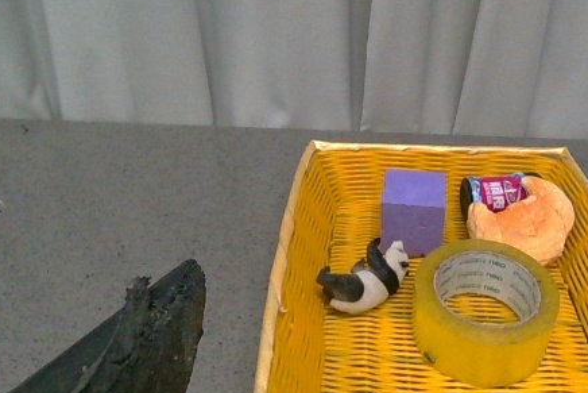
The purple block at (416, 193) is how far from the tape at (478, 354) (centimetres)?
16.1 centimetres
